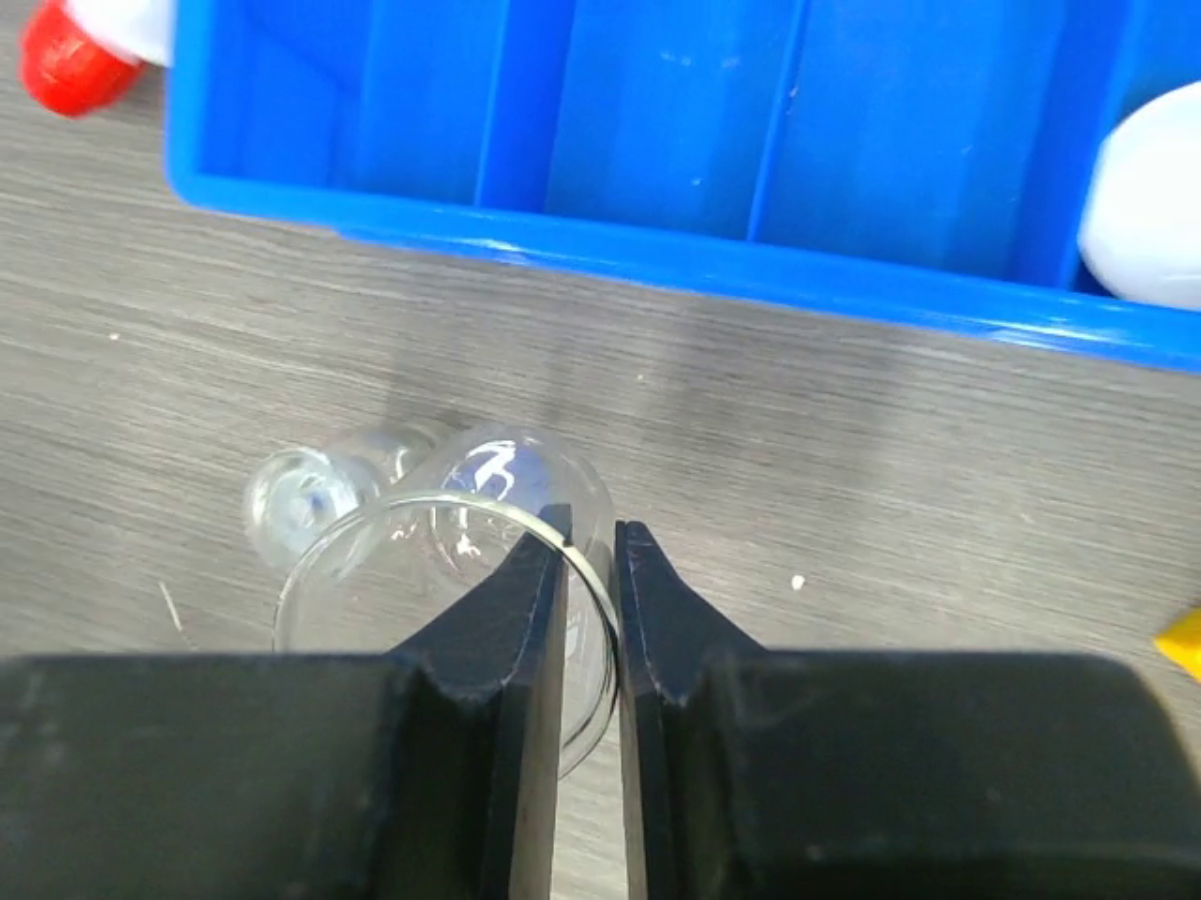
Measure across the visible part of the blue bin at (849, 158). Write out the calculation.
Physical span ≈ 25.3 cm
Opposite edges: (175, 184), (1087, 184)
Span in the image = 1087 - 175 = 912 px
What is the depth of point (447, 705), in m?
0.042
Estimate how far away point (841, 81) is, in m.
0.248
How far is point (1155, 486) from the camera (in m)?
0.243
